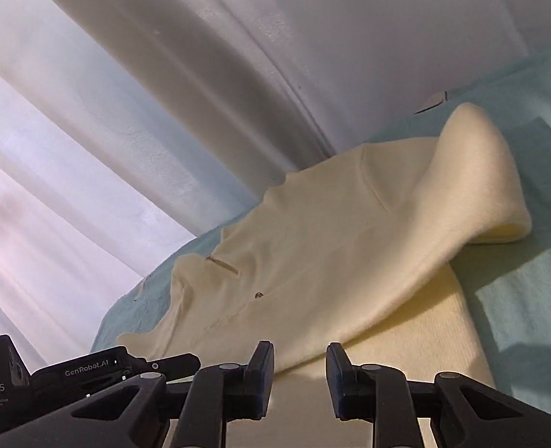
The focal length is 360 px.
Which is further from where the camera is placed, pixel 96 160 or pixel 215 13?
pixel 96 160

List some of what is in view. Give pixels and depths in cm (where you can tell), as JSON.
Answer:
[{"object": "sweater", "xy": [317, 248], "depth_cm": 32.9}, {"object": "sleeve", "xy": [475, 180]}]

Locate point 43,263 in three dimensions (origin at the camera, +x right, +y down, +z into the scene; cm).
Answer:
(-63.4, 8.6, 82.4)

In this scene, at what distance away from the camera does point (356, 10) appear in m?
0.409

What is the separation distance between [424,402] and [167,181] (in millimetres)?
610

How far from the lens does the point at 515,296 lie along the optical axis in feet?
0.503

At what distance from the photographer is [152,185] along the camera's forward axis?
0.640 metres

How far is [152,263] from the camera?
2.505ft

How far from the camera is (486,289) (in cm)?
17.1

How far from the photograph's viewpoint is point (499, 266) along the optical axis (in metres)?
0.174

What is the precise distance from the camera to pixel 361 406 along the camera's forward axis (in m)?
0.081

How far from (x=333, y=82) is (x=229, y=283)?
311 millimetres

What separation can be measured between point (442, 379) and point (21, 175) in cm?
87.3

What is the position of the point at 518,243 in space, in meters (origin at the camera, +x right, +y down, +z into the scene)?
(0.140, 0.008, 0.173)

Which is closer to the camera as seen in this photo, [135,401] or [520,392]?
[135,401]

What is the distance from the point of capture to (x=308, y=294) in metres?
0.288

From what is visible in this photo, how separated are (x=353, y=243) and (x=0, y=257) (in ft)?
3.140

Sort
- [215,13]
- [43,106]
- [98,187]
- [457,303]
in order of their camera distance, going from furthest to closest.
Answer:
[98,187] → [43,106] → [215,13] → [457,303]
